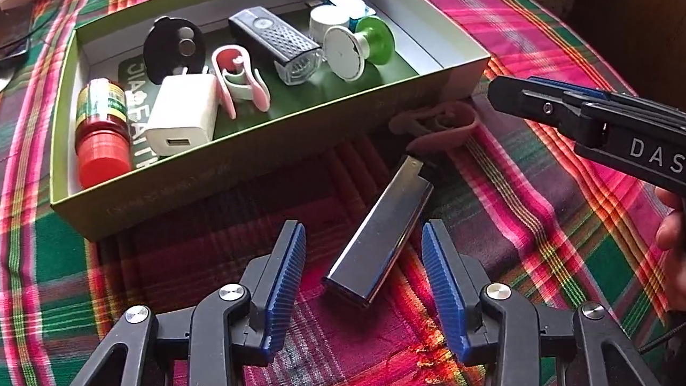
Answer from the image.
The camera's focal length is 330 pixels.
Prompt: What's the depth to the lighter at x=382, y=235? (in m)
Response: 0.13 meters

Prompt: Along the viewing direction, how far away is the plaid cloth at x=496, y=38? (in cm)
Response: 27 centimeters

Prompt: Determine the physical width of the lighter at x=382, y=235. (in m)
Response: 0.02 meters

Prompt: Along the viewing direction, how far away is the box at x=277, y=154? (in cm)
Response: 14 centimeters

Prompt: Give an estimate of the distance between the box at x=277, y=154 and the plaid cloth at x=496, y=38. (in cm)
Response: 23 centimeters

